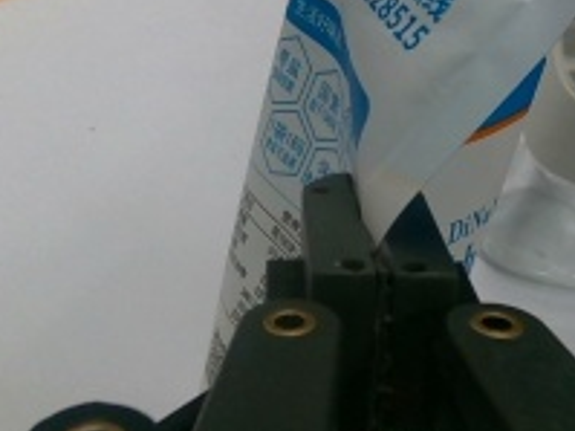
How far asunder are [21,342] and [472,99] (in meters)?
0.220

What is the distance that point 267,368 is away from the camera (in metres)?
0.069

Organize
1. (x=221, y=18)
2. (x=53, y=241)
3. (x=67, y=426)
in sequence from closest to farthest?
(x=67, y=426) < (x=53, y=241) < (x=221, y=18)

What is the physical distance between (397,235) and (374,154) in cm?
1.4

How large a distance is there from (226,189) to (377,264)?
24.0 cm

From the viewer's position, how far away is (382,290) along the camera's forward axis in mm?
89

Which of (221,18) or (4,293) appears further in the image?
(221,18)

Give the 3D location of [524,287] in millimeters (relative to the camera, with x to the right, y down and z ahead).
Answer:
(120, 37, 310)

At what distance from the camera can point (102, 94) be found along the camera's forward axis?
0.367 meters

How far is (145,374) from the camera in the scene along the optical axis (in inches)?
9.90

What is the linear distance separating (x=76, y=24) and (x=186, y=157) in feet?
0.458

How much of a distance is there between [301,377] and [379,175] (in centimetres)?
4.4

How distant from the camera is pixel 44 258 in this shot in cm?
28.3

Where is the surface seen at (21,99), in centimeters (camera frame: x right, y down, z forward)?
(-14.6, -6.3, 35.4)

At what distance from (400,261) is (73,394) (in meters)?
0.191

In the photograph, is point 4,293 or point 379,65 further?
point 4,293

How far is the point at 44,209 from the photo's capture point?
303 mm

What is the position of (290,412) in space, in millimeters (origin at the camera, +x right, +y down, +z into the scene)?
(0, 20, 62)

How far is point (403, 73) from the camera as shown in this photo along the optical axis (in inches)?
3.89

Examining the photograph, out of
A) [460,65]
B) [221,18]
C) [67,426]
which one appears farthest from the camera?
[221,18]

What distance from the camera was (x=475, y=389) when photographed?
0.223ft

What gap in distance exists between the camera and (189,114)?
0.365 meters

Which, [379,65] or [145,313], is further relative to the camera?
[145,313]
